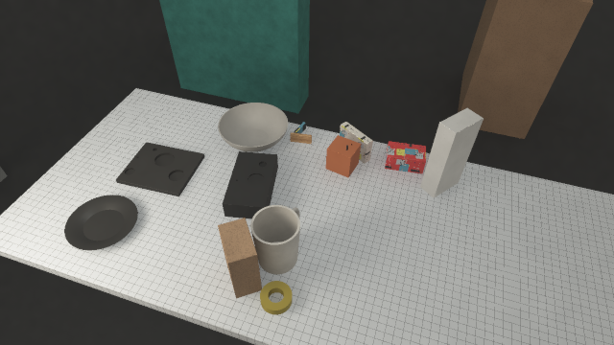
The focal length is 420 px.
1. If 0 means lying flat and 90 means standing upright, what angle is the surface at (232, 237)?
Around 0 deg.
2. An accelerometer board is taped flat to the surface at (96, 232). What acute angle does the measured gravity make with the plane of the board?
Around 90 deg.
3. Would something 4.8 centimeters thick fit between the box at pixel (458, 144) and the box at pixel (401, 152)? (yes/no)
No.
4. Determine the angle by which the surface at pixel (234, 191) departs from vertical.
Around 90 deg.
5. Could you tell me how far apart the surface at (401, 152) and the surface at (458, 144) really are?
Around 18.3 centimeters.
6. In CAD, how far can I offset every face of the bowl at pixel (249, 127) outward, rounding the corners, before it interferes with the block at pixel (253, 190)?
Around 1.1 centimeters.
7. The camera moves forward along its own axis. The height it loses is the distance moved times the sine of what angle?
Around 46 deg.
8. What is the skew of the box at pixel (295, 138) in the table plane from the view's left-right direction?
Around 10 deg.
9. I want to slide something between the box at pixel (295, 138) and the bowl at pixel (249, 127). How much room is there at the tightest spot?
Around 1.5 centimeters.
